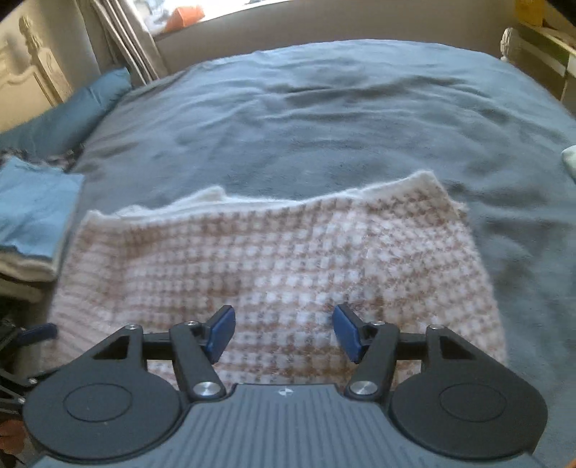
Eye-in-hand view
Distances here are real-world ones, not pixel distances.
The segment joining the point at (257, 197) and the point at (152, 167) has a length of 0.232 metres.
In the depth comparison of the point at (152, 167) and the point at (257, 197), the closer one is the point at (257, 197).
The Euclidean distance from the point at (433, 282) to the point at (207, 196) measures 0.203 metres.
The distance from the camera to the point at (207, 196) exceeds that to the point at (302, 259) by 0.046 metres.
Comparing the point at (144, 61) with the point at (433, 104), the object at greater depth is the point at (144, 61).
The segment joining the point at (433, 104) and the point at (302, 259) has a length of 0.384 metres.
